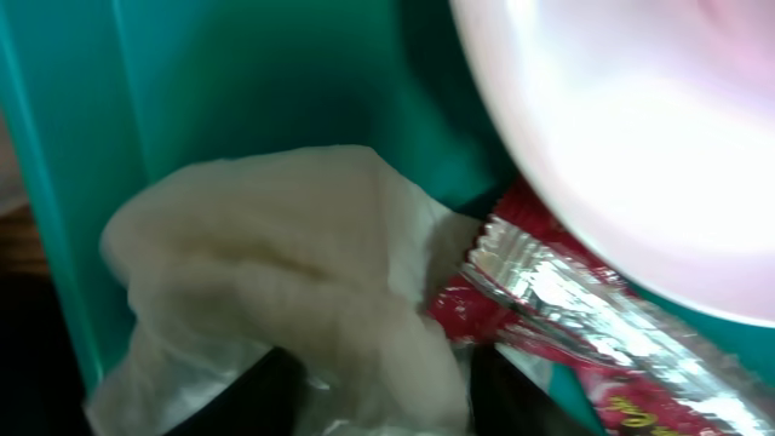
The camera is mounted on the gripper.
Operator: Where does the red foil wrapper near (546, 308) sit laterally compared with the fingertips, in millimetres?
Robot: Around 34mm right.
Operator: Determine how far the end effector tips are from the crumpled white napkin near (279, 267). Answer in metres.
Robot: The crumpled white napkin near (279, 267) is 0.035m away.
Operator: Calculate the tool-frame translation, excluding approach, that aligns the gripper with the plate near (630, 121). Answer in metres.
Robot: It's 0.049m right and 0.055m up in the gripper's frame.
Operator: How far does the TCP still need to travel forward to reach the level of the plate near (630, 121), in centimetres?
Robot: I'd say 0.8cm.
